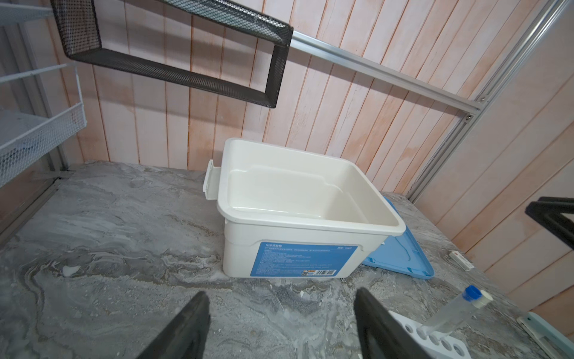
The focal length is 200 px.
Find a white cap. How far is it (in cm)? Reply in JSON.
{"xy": [485, 299], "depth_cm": 28.5}
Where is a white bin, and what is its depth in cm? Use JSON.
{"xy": [303, 210], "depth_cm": 56.6}
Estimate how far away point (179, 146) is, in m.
0.55
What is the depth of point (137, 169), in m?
0.54
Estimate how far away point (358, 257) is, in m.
0.39
